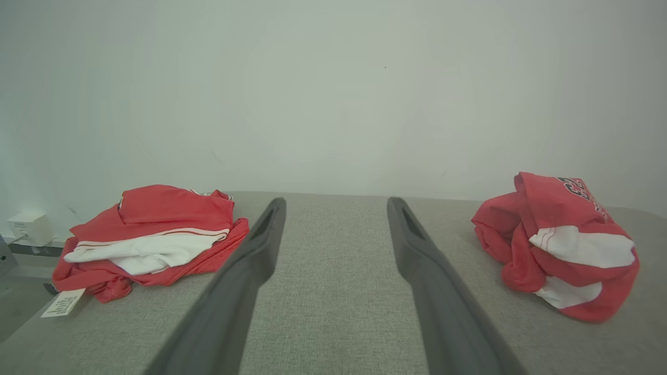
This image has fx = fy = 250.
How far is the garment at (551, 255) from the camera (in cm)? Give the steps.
Real span ≈ 13.0 cm
Opposite edges: (513, 288), (605, 210)
Apparent span = √((605 - 513)² + (288 - 210)²) = 121 px
Distance from the camera = focal length × real span / apparent span = 250 × 13.0 / 121 = 26.9 cm
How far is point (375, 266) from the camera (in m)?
0.308
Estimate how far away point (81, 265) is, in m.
0.273
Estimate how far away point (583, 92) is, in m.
0.581
